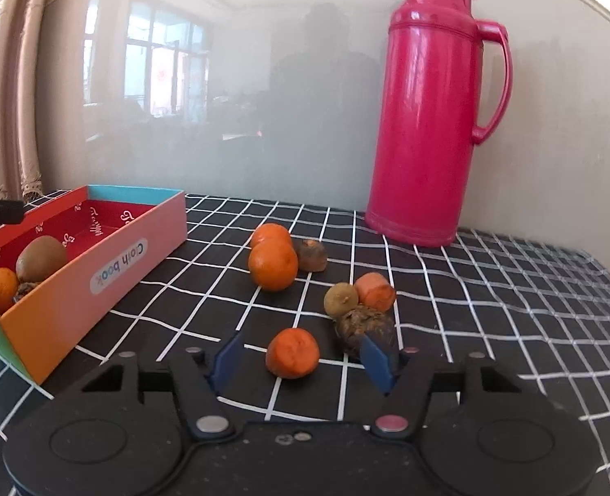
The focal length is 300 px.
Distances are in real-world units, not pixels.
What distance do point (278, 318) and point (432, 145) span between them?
26.4cm

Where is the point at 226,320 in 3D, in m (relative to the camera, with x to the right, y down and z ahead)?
(-0.059, 0.053, 0.217)

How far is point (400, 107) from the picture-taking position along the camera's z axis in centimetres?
32.9

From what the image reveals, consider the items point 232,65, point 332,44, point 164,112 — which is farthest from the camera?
point 164,112

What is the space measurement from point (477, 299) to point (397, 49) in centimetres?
30.3

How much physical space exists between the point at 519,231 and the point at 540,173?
0.113 meters

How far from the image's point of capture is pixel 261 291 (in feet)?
0.833

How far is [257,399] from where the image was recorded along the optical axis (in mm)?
156

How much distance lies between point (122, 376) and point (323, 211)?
1.292ft

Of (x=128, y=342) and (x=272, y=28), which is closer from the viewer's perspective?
(x=128, y=342)

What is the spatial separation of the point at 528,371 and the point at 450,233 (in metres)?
0.229

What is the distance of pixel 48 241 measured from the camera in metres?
0.207

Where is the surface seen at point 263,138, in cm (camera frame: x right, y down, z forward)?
(-6.7, -18.0, 47.3)

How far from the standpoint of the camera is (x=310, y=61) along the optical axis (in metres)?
0.411

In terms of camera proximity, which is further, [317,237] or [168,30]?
[168,30]

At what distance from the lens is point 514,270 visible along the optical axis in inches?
12.85

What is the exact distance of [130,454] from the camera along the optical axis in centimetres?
4.0

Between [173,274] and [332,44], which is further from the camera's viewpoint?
[332,44]

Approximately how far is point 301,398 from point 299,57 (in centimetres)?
46.0

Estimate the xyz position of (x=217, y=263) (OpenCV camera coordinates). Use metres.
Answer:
(-0.086, 0.015, 0.290)

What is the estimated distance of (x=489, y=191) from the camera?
0.437m

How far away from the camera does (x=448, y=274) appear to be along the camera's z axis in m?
0.304

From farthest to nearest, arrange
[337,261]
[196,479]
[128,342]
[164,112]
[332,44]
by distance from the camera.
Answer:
[164,112] → [332,44] → [337,261] → [128,342] → [196,479]
